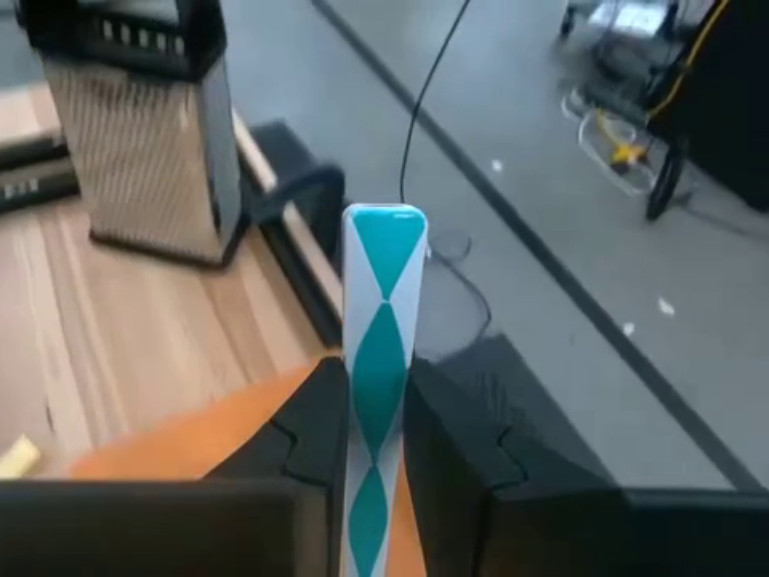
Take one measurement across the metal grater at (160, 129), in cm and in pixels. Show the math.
Actual size: about 12.1 cm
Opposite edges: (67, 140), (231, 122)
Size in the image = sqrt((231 - 67)^2 + (140 - 122)^2) = 165 px
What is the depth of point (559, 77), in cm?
227.5
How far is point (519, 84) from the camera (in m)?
2.213
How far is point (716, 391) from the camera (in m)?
1.423
